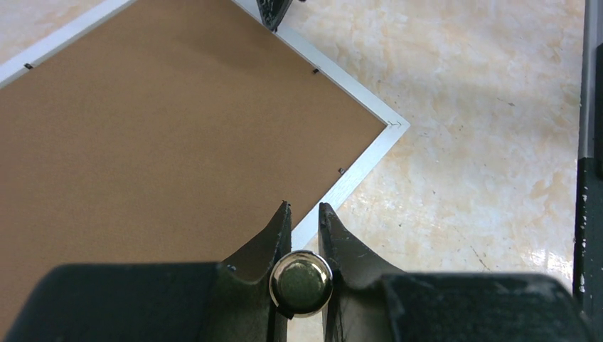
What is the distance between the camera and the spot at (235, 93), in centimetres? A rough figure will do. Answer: 33 cm
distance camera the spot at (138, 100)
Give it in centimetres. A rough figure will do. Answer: 32 cm
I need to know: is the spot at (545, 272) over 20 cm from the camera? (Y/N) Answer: Y
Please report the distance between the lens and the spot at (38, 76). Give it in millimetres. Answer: 325 mm
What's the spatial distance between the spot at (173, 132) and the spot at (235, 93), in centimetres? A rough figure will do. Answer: 7 cm
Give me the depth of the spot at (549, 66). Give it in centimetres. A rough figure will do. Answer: 39 cm
